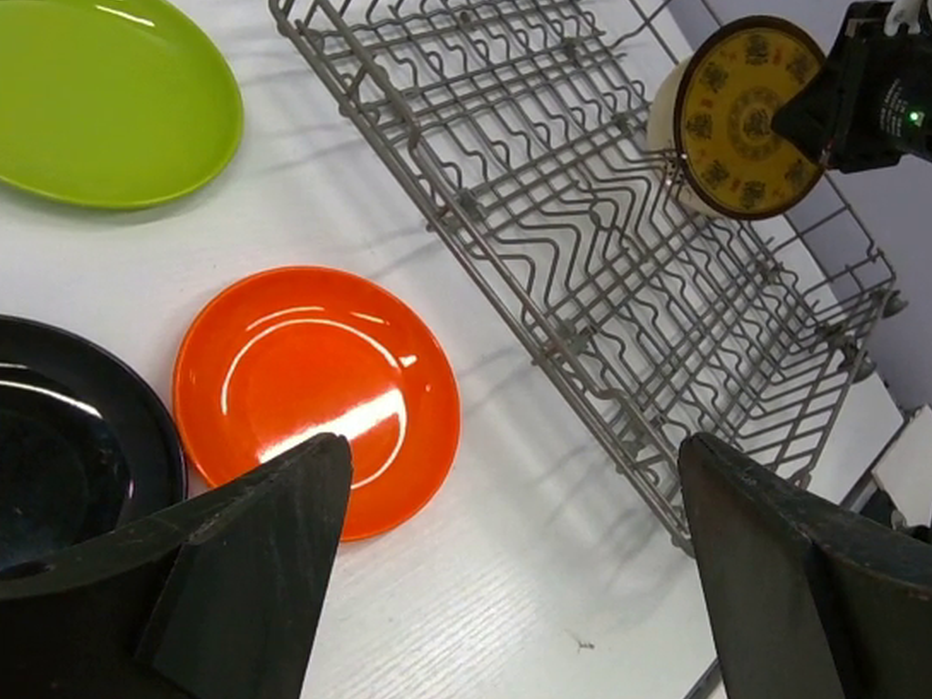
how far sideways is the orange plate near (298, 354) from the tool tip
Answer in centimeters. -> Left: 12.3 centimeters.
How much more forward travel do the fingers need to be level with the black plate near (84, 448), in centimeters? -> About 7.0 centimeters.
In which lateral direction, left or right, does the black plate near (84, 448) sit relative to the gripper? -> Left.
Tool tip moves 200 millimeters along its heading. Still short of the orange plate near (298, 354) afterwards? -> No.
